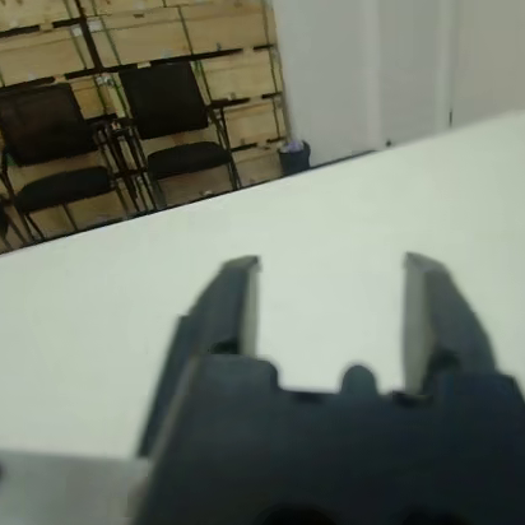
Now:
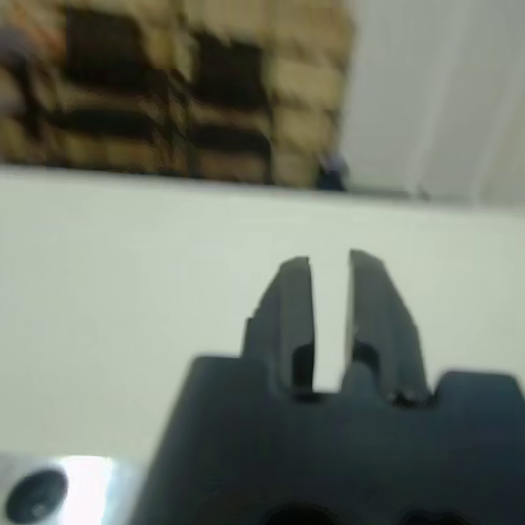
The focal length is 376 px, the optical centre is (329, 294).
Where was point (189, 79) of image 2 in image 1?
[129, 118]
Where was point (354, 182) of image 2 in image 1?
[318, 158]
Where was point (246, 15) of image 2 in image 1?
[157, 35]
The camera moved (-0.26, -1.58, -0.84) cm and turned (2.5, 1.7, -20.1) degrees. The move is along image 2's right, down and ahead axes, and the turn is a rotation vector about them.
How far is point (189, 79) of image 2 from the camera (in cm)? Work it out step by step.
Match in image 1: (129, 118)
Lens distortion: small
With the camera's turn undone = (129, 118) rotated by (-2.5, -1.7, 20.1) degrees = (189, 76)
Parallax in y = 76 - 79 = -3 px, too small to triangulate
Depth ≈ 196.7 cm
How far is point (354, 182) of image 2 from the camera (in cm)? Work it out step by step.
Match in image 1: (318, 158)
Lens distortion: small
With the camera's turn undone = (318, 158) rotated by (-2.5, -1.7, 20.1) degrees = (351, 179)
Parallax in x = 351 - 354 = -3 px, too small to triangulate
Depth ≈ 284.6 cm
